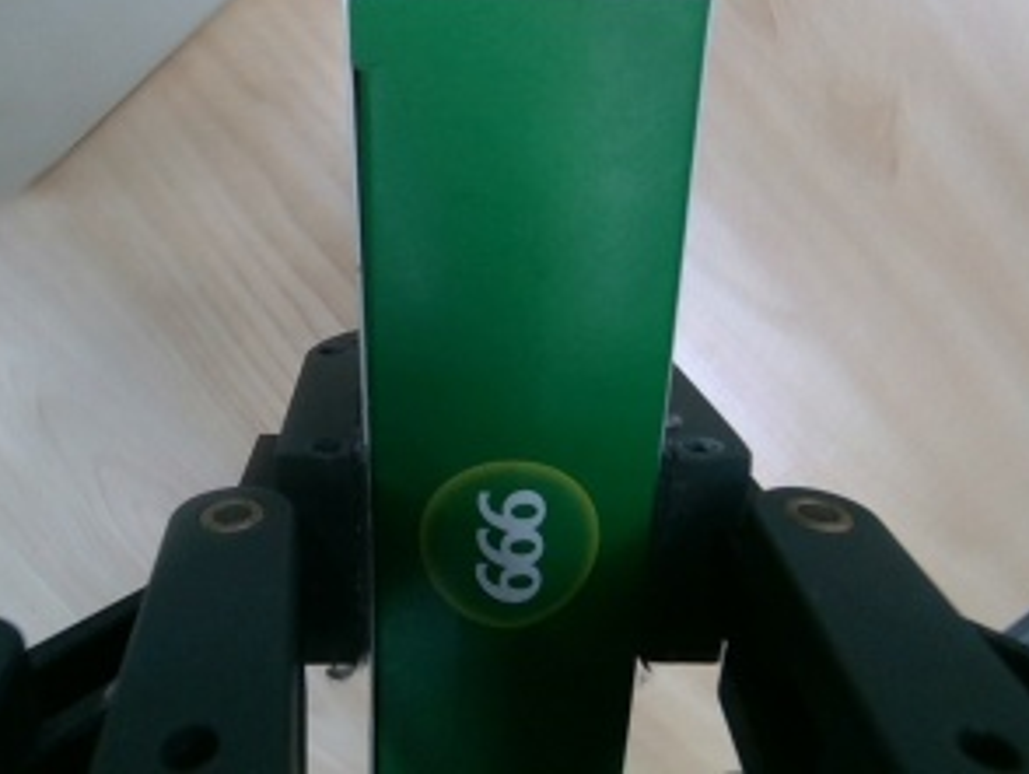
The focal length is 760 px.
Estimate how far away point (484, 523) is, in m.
0.08
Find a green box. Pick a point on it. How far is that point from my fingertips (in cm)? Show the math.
Where the fingertips would meet: pixel (478, 397), depth ≈ 11.2 cm
Green box: pixel (526, 78), depth ≈ 6.6 cm
Forward = object depth - fingertip depth = 6.6 - 11.2 = -4.6 cm
Right of the fingertips ≈ 0.1 cm
Down from the fingertips ≈ -3.0 cm
Straight-line distance = √(forward² + right² + down²) = √((-4.6)² + 0.1² + (-3.0)²) = 5.5 cm
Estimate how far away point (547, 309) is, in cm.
7.2
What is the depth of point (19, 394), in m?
0.27
